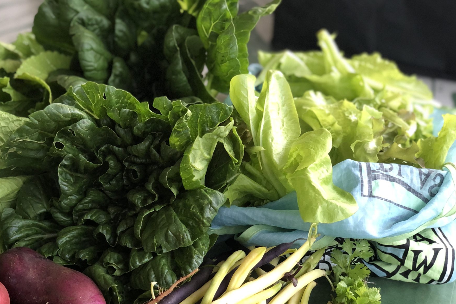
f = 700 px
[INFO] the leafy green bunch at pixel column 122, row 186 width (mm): 186
